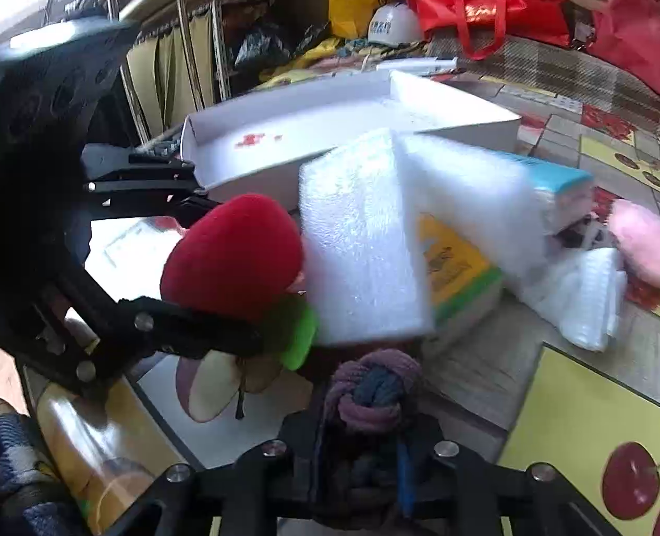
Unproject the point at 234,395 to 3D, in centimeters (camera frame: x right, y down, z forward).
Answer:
(-4.5, 5.6, 13.3)

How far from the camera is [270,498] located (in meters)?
0.061

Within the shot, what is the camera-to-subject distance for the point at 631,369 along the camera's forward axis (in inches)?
4.19

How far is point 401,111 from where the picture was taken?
372 mm

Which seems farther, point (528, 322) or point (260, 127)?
point (260, 127)

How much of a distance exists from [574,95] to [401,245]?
77.4cm

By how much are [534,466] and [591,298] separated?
90 mm

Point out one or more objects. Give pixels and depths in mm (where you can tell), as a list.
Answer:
- pink plush [647,244]
- blue-topped pack [561,182]: 115 mm

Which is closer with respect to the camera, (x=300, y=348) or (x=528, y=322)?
(x=300, y=348)

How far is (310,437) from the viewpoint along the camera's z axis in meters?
0.081

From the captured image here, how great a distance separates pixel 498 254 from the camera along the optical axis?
0.413 ft

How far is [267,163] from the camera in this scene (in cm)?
29.3

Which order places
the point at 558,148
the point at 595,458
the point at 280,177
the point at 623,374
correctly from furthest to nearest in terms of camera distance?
the point at 558,148 > the point at 280,177 > the point at 623,374 > the point at 595,458

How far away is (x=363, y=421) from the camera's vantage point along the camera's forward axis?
81mm

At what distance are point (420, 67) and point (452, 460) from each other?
59.0 centimetres

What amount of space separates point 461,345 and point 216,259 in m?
0.112

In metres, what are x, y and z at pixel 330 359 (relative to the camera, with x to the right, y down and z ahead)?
(0.000, 0.041, 0.141)

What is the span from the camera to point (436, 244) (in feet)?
0.437
